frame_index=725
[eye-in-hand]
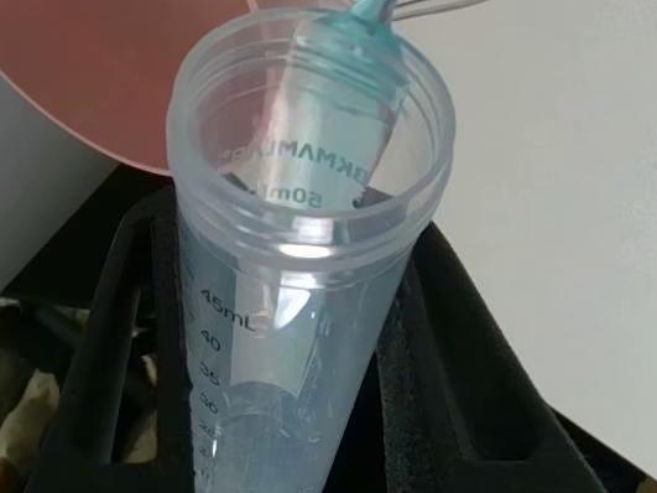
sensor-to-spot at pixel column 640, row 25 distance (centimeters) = 23.3
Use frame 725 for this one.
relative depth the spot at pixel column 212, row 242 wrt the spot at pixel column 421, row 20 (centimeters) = -17.5
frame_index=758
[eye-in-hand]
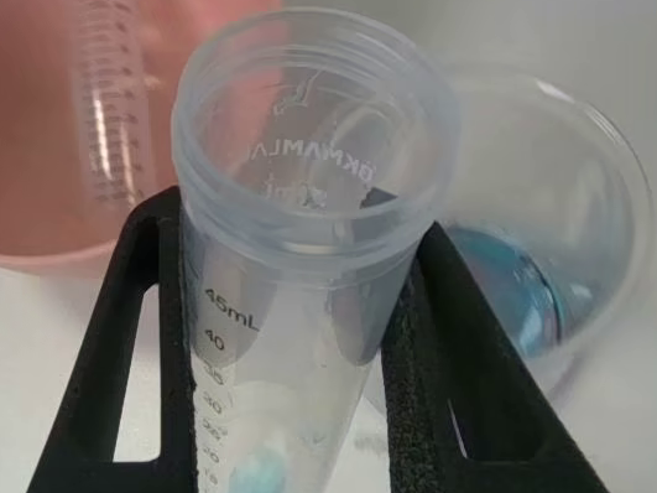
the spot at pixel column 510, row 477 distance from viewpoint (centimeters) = 7.9
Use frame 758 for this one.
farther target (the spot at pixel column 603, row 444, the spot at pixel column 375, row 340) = spot at pixel column 603, row 444
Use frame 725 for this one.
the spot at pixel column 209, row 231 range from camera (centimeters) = 9.8
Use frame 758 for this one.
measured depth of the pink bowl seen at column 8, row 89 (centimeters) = 31.4
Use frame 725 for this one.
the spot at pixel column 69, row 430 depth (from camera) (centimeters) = 8.1
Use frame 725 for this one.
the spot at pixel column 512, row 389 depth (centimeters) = 9.0
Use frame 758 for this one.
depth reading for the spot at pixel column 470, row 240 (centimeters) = 29.7
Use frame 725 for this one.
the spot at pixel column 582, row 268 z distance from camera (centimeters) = 32.3
